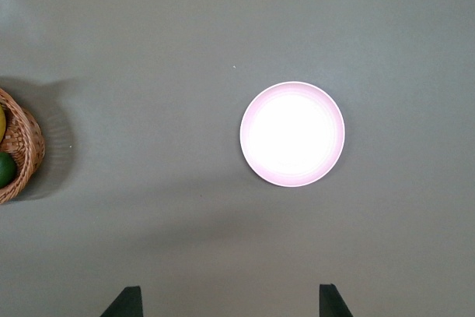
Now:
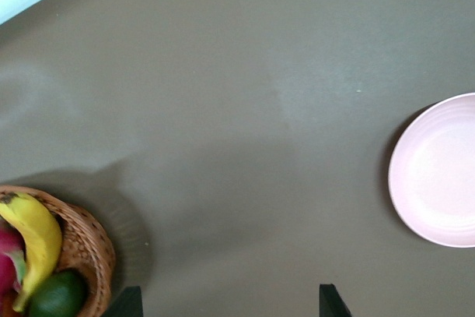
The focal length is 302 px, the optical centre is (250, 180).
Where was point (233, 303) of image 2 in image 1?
[125, 203]
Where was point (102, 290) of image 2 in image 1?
[26, 165]
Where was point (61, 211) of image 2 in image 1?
[7, 102]
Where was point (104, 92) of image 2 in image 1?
[59, 28]
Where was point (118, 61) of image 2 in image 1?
[74, 8]
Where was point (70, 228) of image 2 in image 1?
[14, 122]
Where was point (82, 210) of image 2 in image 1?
[26, 111]
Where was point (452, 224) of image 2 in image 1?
[282, 173]
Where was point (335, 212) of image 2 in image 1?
[206, 149]
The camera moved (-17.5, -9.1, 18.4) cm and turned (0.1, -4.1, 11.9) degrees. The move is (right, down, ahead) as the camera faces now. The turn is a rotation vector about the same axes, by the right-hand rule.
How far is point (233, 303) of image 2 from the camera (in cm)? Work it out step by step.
Match in image 1: (125, 203)
Lens distortion: small
Corrected for the turn = (125, 203) rotated by (-0.1, 4.1, -11.9) degrees = (157, 225)
Shift in y = 225 - 303 = -78 px
Pixels from centre = 225 - 180 = 45 px
Depth = (focal length * move down - pixels from centre * move ahead) / shift = (302 * (-9.1) - 45 * 18.4) / (-78) = (-2748.2 - 828) / (-78) = -3576.2 / (-78) = 45.8 cm
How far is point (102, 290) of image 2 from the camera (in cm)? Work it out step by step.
Match in image 1: (26, 165)
Lens distortion: small
Corrected for the turn = (26, 165) rotated by (-0.1, 4.1, -11.9) degrees = (59, 208)
Shift in y = 208 - 290 = -82 px
Pixels from centre = 208 - 180 = 28 px
Depth = (focal length * move down - pixels from centre * move ahead) / shift = (302 * (-9.1) - 28 * 18.4) / (-82) = (-2748.2 - 515.2) / (-82) = -3263.4 / (-82) = 39.8 cm
